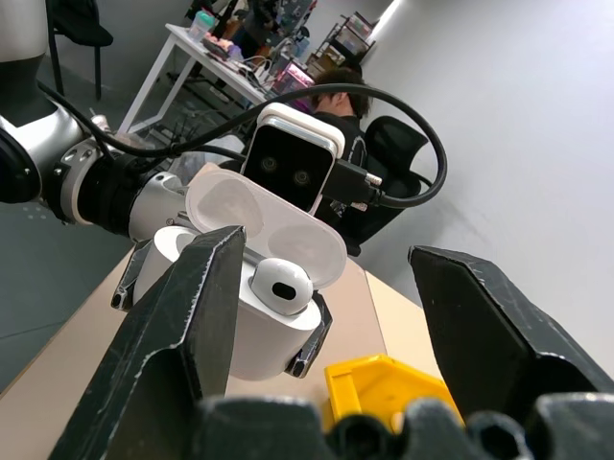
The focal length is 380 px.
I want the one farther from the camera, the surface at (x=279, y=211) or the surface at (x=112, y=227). surface at (x=112, y=227)
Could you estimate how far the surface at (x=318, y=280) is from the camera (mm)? 164
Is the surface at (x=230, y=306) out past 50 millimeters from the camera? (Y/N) Y
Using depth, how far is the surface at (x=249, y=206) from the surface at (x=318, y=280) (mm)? 43
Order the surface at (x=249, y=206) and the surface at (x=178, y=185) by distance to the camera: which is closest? surface at (x=249, y=206)
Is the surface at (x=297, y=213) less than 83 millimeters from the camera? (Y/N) N
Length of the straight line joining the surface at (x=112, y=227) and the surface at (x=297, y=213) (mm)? 186
